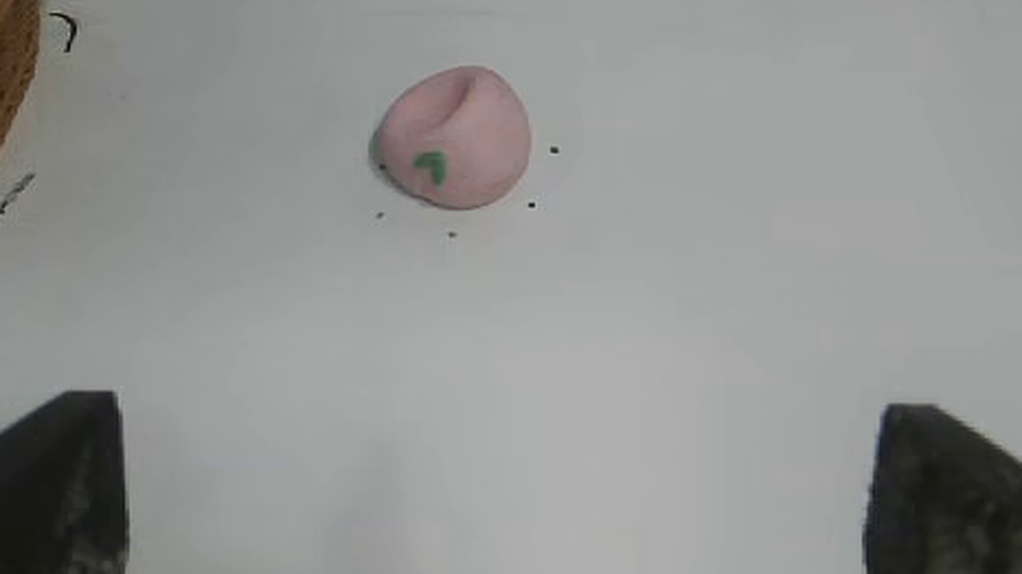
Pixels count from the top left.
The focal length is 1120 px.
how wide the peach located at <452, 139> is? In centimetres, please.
6.3
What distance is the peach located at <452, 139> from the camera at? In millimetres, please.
464
